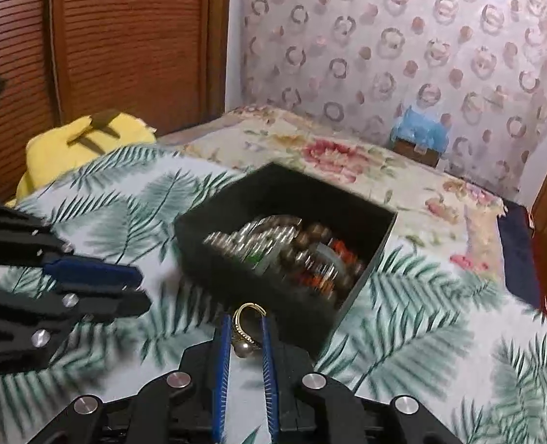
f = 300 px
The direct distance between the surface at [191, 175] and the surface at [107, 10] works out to 83 cm.
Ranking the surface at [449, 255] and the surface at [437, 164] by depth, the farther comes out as the surface at [437, 164].
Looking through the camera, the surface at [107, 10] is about 68 cm away.
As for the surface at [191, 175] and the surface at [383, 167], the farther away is the surface at [383, 167].
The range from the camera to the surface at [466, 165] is 171 cm.
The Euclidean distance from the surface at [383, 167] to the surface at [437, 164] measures 82 cm.
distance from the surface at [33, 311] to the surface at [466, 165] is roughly 220 cm
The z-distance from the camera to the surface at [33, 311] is 9 cm.
